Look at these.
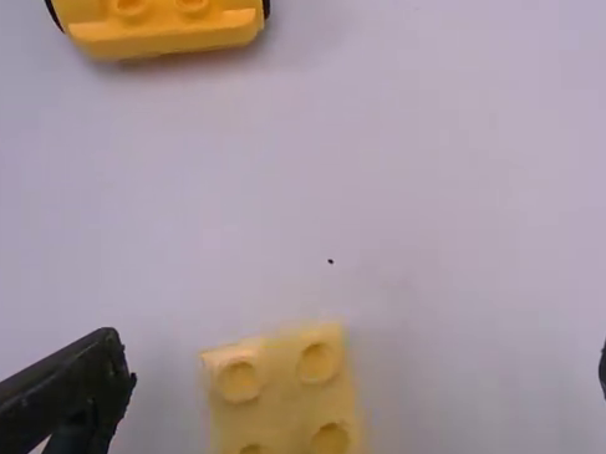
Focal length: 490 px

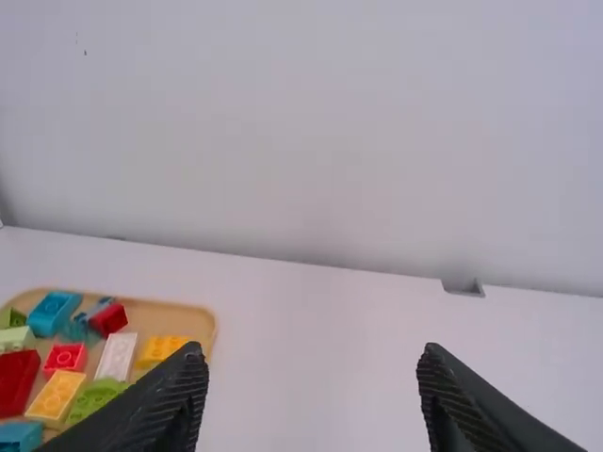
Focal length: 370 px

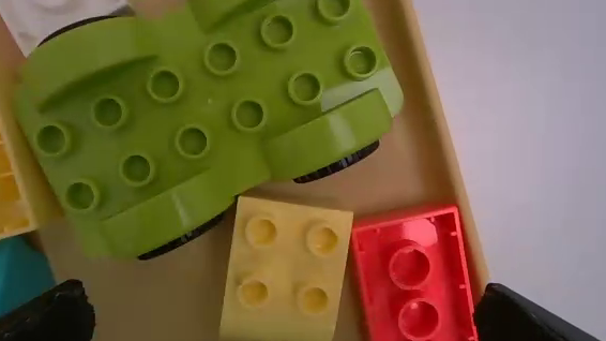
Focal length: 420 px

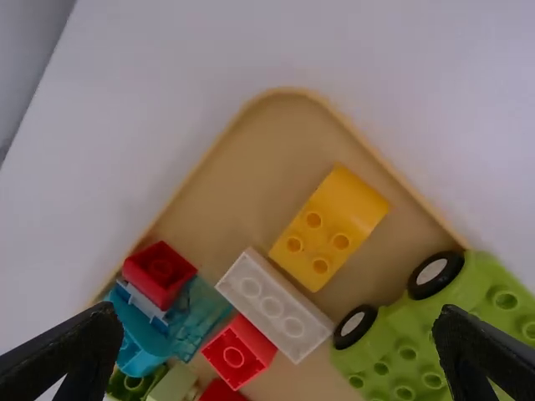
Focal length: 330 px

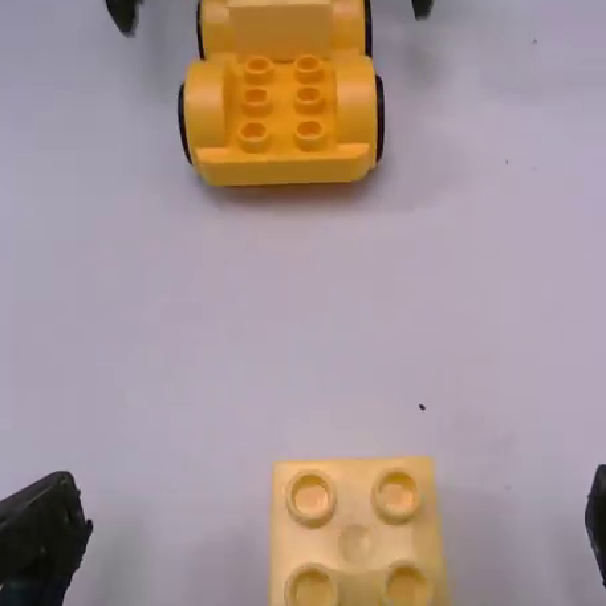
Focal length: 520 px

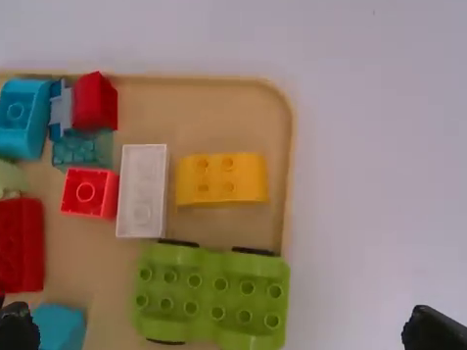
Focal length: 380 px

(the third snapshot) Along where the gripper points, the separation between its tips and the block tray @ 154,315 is 2.7 cm.
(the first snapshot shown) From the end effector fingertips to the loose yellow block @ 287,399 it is 2.3 cm.
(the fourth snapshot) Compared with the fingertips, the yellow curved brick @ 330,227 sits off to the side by 2.5 cm right.
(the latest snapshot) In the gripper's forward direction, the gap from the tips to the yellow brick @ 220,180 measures 15.1 cm.
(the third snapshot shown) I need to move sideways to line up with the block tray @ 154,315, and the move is 4.1 cm left.
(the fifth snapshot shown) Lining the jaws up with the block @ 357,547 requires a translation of 0.4 cm right and 0.7 cm down.
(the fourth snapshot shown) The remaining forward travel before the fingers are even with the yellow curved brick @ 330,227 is 6.0 cm.
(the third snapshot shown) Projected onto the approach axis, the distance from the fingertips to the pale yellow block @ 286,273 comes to 1.8 cm.
